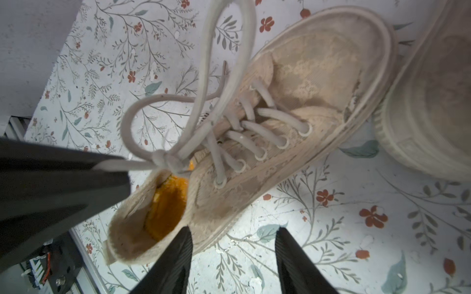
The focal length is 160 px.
Prompt: Which one, up or down in the camera frame, makes the tool point straight at the beige shoe at [293, 114]?
Response: Up

Prompt: Sideways, where's the beige shoe at [293, 114] compared to the fingertips?
Response: 41 mm right

Prompt: How much more forward travel do the fingers need to be level with the beige shoe at [293, 114]?
Response: Approximately 51 mm

